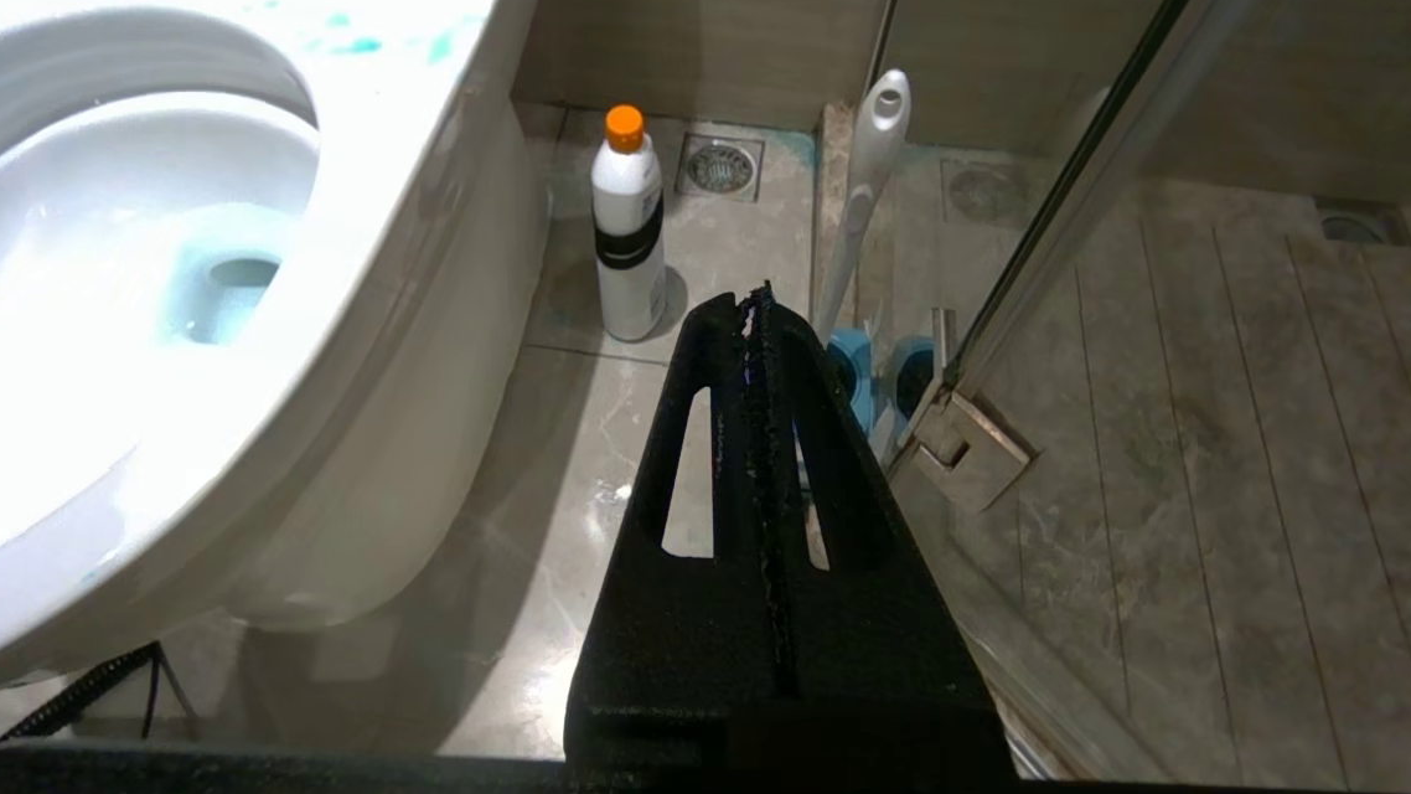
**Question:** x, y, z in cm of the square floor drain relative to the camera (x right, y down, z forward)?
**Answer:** 6.6, -24.2, 101.0

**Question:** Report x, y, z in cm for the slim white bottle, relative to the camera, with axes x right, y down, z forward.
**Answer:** -3.4, -15.4, 67.2

